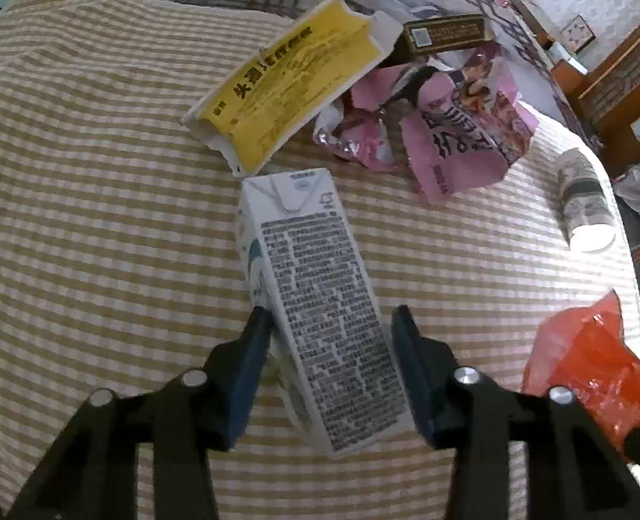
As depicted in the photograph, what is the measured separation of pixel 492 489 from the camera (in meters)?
0.044

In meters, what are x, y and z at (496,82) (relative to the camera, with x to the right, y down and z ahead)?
(0.115, -0.114, 0.169)

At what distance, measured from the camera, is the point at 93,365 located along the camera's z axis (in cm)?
12.7

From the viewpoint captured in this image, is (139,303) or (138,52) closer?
(139,303)

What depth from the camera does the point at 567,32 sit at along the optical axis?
1.656 meters

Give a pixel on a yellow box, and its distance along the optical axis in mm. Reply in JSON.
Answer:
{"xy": [286, 83], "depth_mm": 144}

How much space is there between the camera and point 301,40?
0.468ft

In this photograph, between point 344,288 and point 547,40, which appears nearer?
point 344,288

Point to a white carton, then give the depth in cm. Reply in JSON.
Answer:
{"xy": [318, 302], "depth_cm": 12.1}

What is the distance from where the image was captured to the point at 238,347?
0.094 m

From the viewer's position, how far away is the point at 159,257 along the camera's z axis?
0.153m

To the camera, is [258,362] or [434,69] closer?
[258,362]

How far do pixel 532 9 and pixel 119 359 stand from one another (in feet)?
10.926

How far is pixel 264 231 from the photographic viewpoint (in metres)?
0.122

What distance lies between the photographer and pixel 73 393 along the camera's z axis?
0.119 metres

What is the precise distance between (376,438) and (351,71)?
0.586 ft

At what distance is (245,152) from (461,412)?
13.8cm

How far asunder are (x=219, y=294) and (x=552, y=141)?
1.225ft

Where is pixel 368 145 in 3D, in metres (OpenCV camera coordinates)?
(0.030, -0.072, 0.197)
